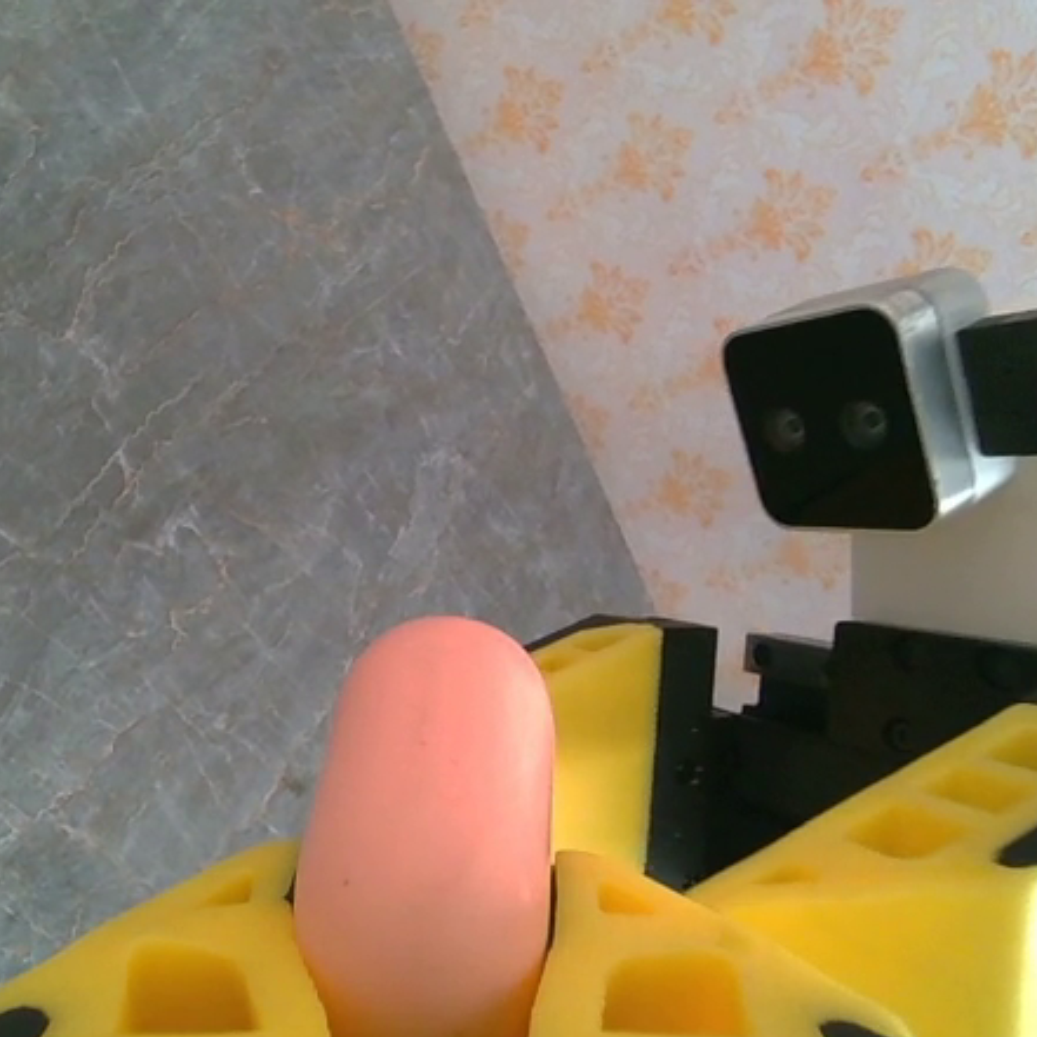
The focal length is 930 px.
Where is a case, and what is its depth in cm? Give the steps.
Position in the image: (429, 812)
Edges: (298, 869), (551, 876)
Apparent span = √((551 − 298)² + (876 − 869)²) = 253 px
Real span ≈ 2.0 cm
Distance from the camera = focal length × real span ÷ apparent span = 930 × 2.0 ÷ 253 = 7.4 cm
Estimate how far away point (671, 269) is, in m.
0.61
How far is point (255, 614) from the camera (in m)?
0.34
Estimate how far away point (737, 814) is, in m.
0.20
